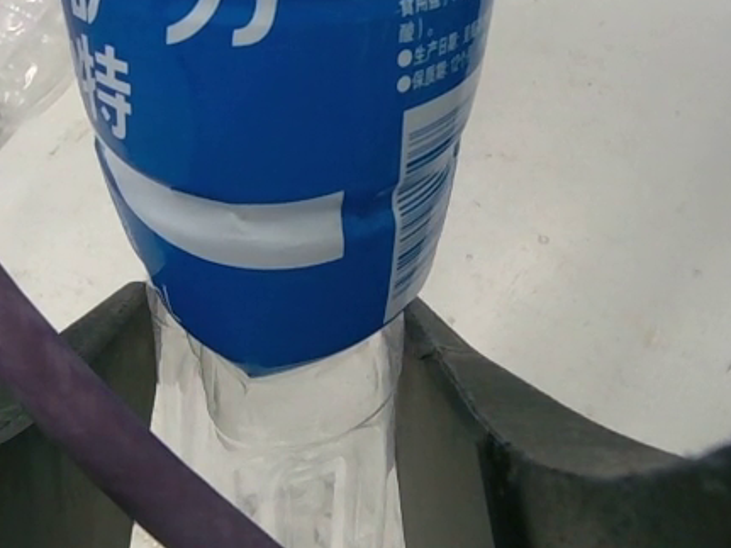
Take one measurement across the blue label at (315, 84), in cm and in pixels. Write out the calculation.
Real size ≈ 4.8 cm
Opposite edges: (80, 84), (474, 84)
Size in the image = 474 − 80 = 394 px
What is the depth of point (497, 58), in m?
0.526
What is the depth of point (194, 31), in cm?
7.5
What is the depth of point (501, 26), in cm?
54.3
